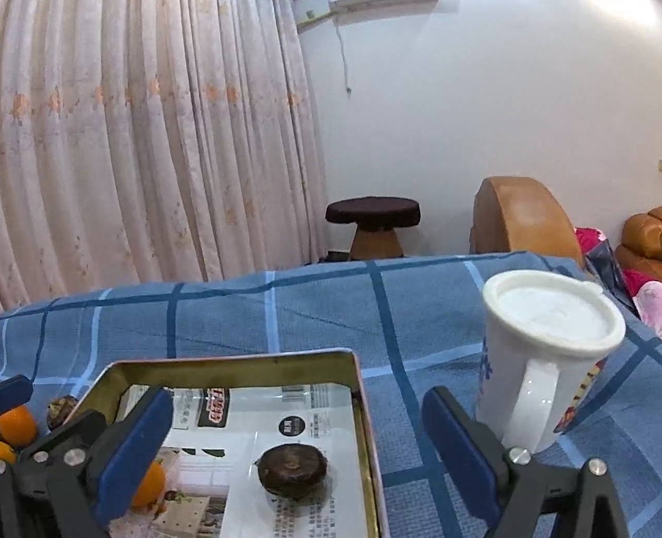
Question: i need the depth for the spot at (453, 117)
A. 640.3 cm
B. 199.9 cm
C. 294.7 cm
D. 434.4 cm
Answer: B

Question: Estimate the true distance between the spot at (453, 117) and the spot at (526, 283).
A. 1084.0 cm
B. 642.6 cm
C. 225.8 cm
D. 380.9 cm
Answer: C

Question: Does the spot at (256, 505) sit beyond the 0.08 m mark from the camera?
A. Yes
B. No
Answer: A

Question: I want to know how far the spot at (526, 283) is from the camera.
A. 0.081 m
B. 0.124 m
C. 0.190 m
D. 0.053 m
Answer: C

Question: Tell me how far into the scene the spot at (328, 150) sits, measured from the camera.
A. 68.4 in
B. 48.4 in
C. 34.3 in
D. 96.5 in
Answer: D

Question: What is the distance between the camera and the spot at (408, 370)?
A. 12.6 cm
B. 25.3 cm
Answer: B

